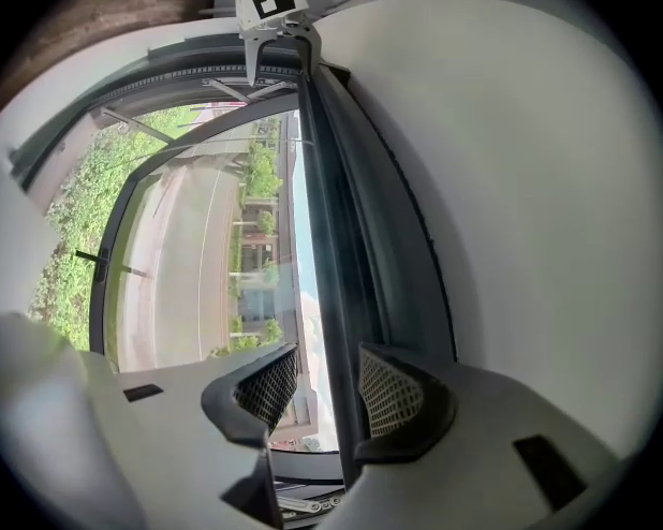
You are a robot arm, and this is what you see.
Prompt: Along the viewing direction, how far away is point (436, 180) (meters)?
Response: Approximately 0.18 meters.

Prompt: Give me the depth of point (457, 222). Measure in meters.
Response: About 0.16 meters from the camera.

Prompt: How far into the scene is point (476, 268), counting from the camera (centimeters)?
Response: Around 14 centimeters.

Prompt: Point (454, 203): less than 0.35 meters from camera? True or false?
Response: True

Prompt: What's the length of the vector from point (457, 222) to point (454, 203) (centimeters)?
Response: Just about 2 centimeters.

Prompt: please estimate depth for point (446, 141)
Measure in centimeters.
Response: Roughly 15 centimeters.

